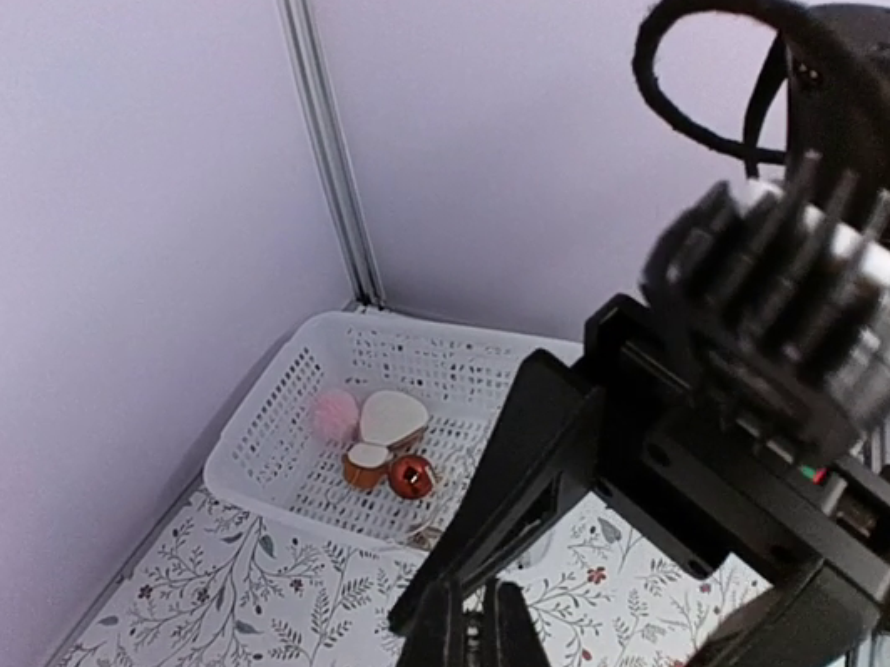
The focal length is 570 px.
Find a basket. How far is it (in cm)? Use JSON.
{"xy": [268, 467], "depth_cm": 56.8}
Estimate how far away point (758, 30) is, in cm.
43.1
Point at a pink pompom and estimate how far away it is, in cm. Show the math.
Position in the image: (335, 417)
Endpoints: (336, 390), (336, 440)
Size in the image = 440 - 390 = 50 px
Real size ≈ 5.7 cm
Depth = focal length × real size / size in the image = 570 × 5.7 / 50 = 65.0 cm
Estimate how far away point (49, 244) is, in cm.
41.6
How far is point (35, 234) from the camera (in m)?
0.40
